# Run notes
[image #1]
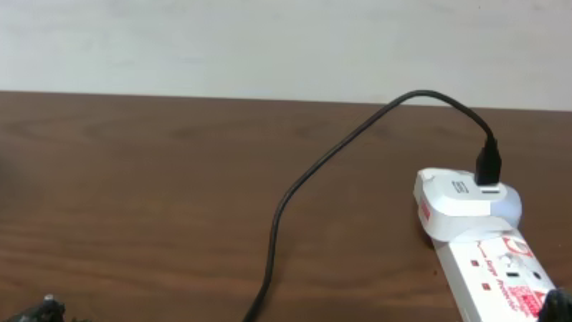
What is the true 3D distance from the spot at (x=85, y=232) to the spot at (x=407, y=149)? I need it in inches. 13.2 in.
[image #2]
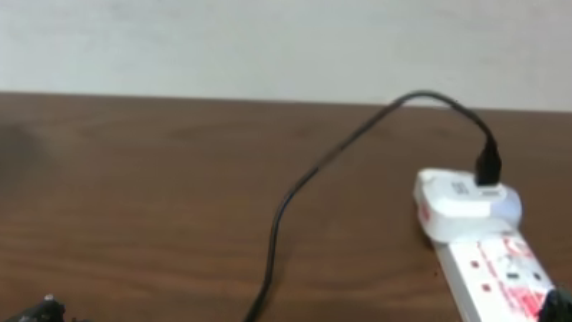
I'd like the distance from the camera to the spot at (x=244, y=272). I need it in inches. 13.6 in.
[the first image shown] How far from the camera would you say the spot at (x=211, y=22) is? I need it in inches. 22.8 in.
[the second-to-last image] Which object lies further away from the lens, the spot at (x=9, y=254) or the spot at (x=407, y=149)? The spot at (x=407, y=149).
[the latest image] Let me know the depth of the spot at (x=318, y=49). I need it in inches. 23.3 in.
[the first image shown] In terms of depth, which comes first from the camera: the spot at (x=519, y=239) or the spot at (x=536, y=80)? The spot at (x=519, y=239).
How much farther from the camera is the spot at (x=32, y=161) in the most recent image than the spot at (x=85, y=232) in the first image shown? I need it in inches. 4.0 in.
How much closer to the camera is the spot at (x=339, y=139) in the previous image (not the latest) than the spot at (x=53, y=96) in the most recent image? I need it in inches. 3.9 in.
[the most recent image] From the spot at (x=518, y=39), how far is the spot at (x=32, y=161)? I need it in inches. 22.9 in.
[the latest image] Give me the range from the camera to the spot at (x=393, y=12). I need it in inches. 22.3 in.
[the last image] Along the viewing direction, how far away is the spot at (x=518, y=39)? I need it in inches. 22.8 in.
